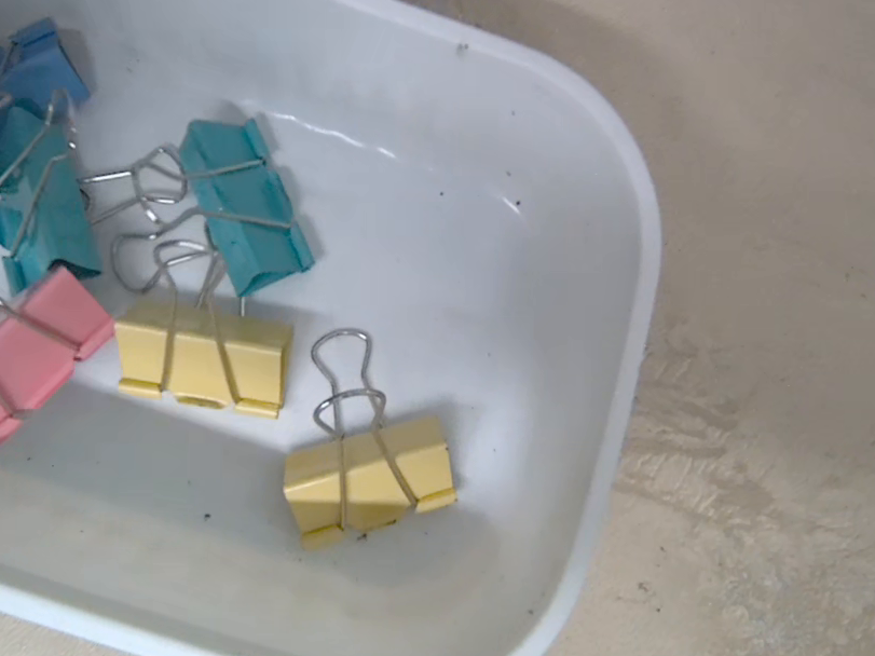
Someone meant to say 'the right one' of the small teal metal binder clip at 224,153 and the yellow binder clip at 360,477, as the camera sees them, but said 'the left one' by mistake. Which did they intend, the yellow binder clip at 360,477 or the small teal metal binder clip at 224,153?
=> the yellow binder clip
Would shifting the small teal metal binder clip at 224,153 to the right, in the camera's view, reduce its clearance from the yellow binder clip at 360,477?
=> yes
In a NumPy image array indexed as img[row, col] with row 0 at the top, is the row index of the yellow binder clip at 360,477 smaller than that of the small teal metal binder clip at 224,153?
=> no
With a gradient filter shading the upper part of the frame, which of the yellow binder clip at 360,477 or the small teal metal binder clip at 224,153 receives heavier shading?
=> the small teal metal binder clip
